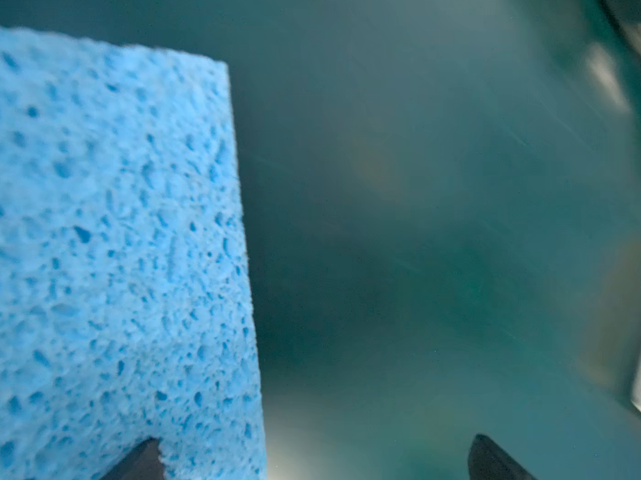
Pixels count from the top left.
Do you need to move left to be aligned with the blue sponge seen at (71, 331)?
Yes

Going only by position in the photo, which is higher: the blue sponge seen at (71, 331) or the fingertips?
The blue sponge seen at (71, 331)

